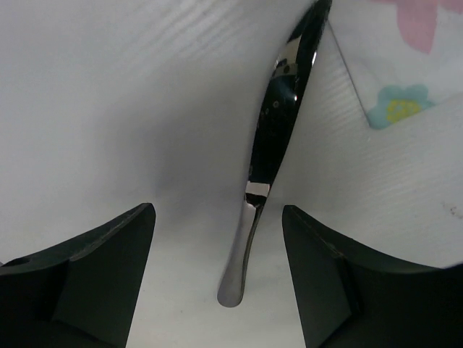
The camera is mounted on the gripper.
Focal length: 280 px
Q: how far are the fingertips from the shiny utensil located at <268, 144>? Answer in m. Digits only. 0.045
